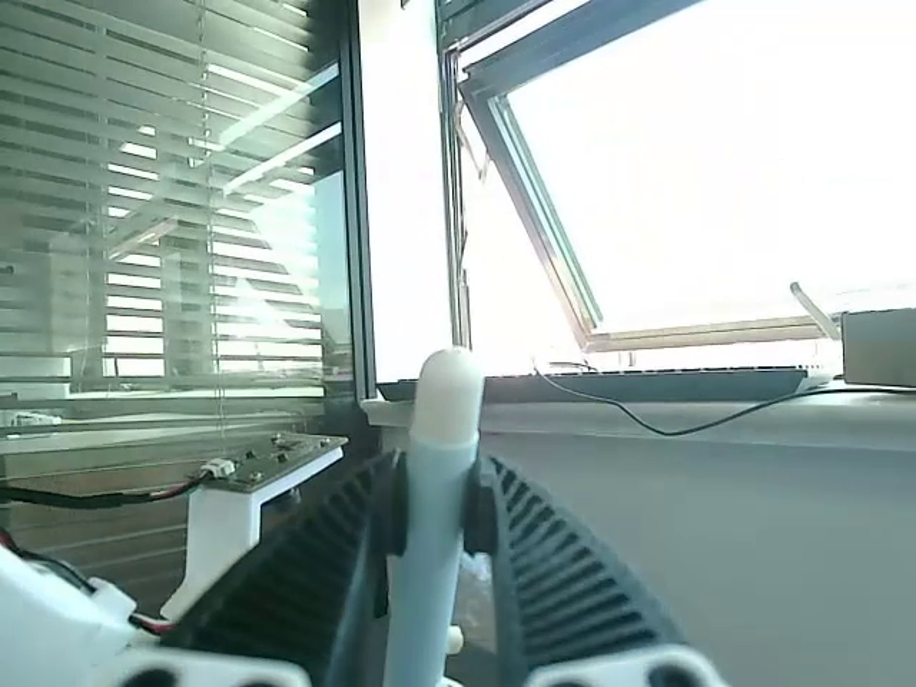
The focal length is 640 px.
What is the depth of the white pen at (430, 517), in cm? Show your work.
Real span ~ 1.1 cm
Endpoints: (405, 514), (463, 523)
Span in the image = sqrt((463 - 405)**2 + (523 - 514)**2) = 59 px
Depth = focal length * real span / span in the image = 640 * 1.1 / 59 = 11.9 cm
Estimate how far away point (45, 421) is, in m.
0.608
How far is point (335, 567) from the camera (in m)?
0.094
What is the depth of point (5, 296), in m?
0.592
